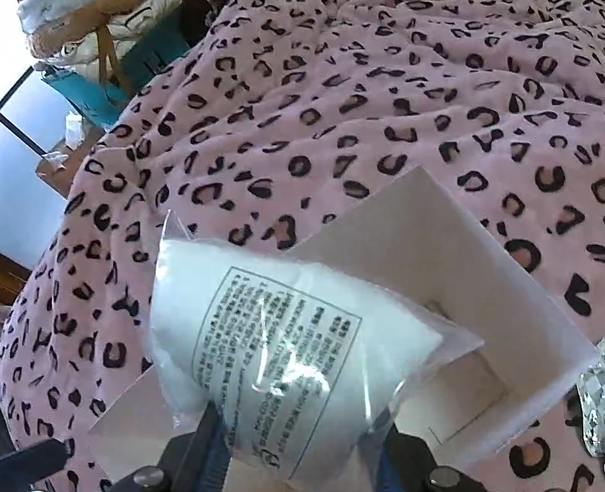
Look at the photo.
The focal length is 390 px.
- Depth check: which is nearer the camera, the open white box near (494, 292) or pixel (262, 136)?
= open white box near (494, 292)
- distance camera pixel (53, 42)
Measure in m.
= 0.759
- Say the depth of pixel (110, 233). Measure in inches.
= 18.9
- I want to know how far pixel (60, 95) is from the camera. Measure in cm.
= 113.6
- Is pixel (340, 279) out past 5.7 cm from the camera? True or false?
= True.
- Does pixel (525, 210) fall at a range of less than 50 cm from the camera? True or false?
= True.
